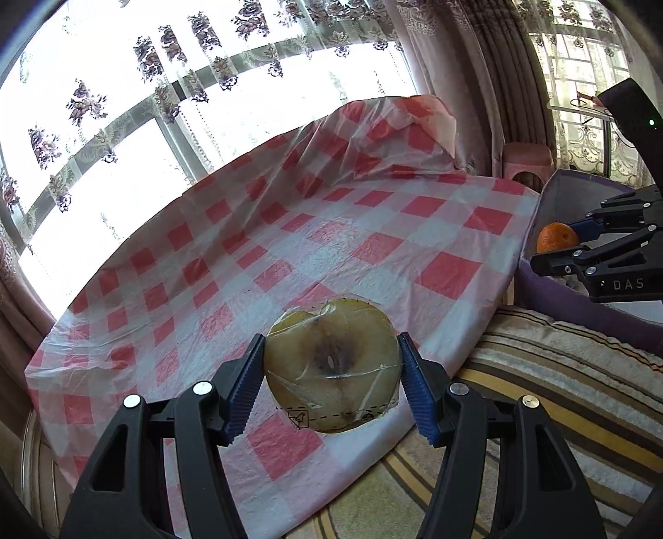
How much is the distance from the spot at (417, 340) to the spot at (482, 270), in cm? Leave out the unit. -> 10.5
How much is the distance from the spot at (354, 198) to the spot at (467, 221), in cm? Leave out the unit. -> 24.0
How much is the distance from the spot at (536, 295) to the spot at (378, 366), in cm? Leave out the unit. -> 22.2
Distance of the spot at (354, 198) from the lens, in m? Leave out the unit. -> 0.483
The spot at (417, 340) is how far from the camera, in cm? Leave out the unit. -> 20.9
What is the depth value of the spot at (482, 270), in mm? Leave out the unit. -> 233
